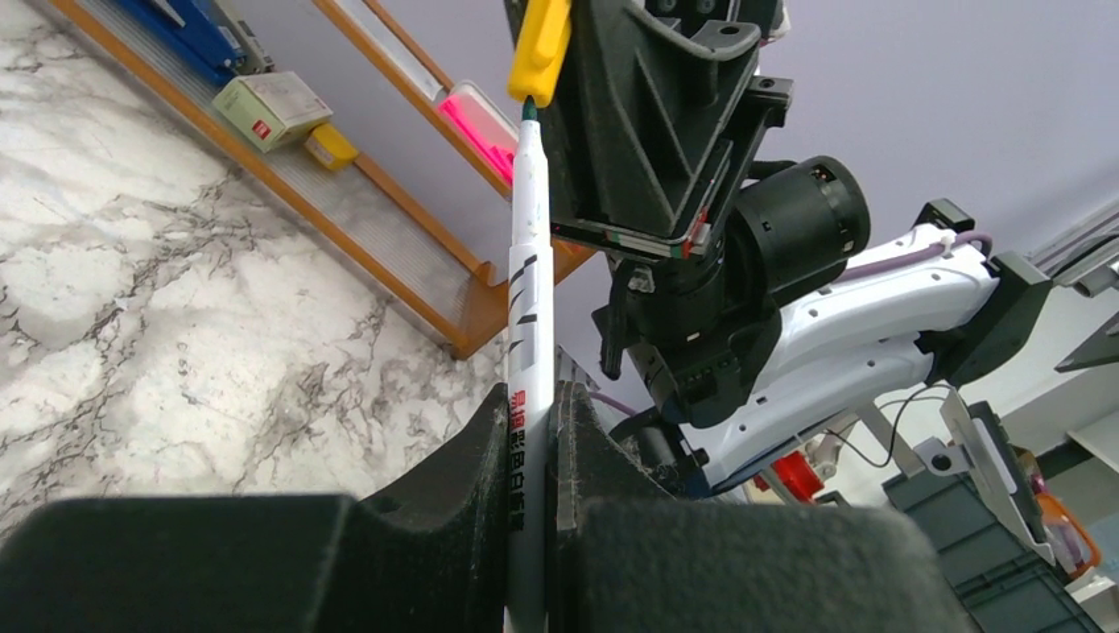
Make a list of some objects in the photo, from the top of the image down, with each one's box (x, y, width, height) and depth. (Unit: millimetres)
wooden shelf: [50, 0, 542, 359], 583 mm
wooden shelf: [313, 0, 281, 284], 451 mm
small cardboard box: [214, 71, 119, 81], 481 mm
yellow box: [304, 123, 55, 48], 562 mm
gray plastic crate: [883, 472, 157, 121], 2119 mm

